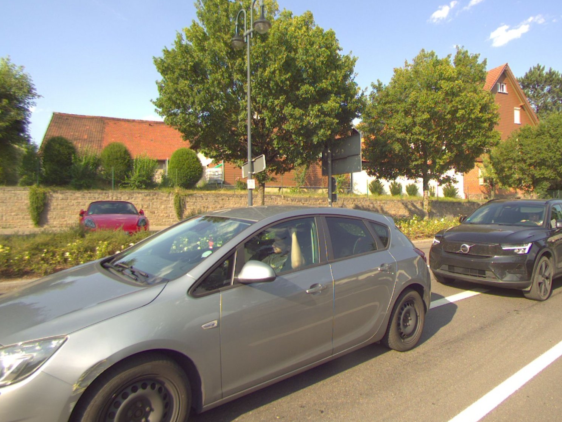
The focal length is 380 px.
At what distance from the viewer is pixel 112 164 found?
2150cm

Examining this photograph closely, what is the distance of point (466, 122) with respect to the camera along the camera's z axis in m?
16.1

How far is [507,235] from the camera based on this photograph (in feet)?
18.8

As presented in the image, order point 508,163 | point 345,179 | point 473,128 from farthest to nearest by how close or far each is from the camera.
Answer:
point 345,179 > point 508,163 > point 473,128

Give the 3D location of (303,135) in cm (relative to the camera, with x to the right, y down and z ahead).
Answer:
(81, -255, 1302)

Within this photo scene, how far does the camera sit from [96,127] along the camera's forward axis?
40.0m

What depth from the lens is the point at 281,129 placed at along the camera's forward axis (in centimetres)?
1279

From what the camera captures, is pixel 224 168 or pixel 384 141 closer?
pixel 384 141

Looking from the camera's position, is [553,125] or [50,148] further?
[553,125]

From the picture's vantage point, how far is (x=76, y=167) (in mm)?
20818

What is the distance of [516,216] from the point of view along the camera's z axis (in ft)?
27.6

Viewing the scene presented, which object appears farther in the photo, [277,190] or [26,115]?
[277,190]

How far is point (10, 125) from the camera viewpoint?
18.2m

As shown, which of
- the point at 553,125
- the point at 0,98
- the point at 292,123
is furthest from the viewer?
the point at 553,125

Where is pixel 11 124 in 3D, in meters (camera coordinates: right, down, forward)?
(-13.82, -4.29, 19.99)

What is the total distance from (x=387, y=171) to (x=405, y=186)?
13.8m

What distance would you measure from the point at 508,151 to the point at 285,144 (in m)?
17.8

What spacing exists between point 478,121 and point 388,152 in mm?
4118

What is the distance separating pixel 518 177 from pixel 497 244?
21551mm

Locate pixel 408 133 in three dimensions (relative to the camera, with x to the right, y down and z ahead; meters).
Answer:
(5.69, -3.31, 16.37)

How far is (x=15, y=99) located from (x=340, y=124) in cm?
1766

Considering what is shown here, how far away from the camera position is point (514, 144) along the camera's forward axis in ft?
78.5

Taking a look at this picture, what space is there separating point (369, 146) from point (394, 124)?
207 centimetres
